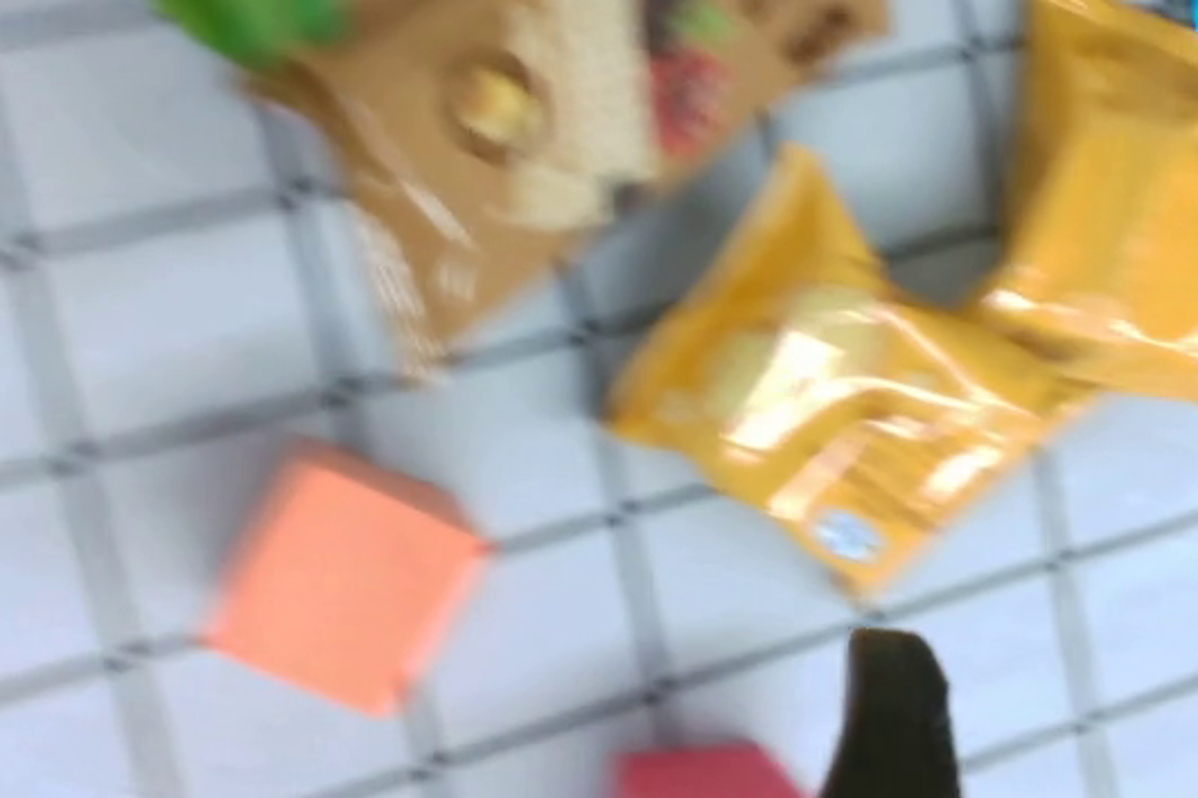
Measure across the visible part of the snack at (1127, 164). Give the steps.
Real size ≈ 8.5 cm
Opposite edges: (1064, 375), (1170, 23)
Apparent size = √((1170 − 1064)² + (375 − 23)²) = 368 px
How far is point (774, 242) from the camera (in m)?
0.265
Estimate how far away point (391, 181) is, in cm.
23.0
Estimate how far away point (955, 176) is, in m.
0.308
